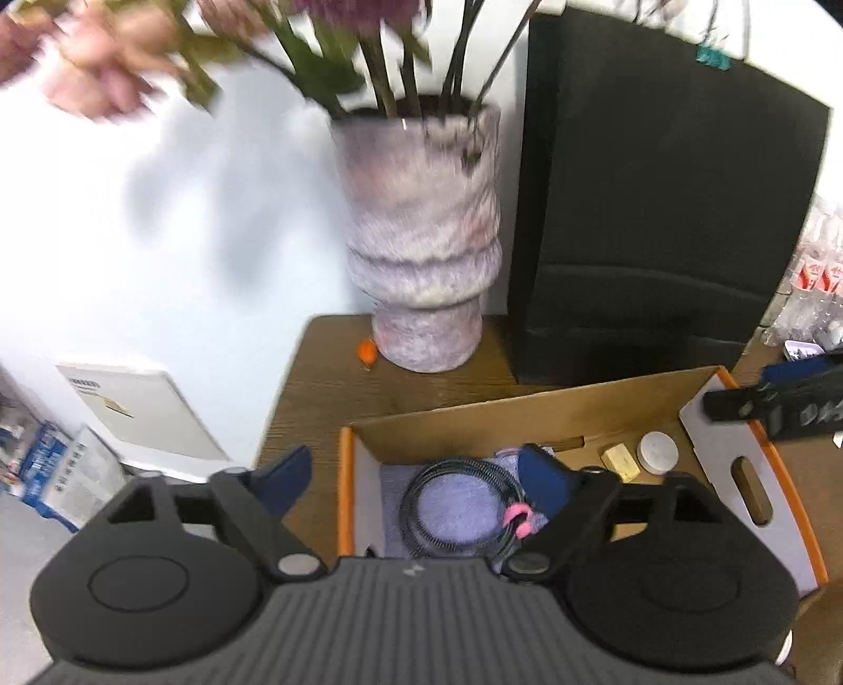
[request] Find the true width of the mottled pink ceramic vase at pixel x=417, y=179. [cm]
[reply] 11.6
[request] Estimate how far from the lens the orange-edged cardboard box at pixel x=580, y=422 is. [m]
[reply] 0.302
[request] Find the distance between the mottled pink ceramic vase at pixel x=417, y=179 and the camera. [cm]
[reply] 23.7
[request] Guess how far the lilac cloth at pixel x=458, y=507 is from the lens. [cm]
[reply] 28.0
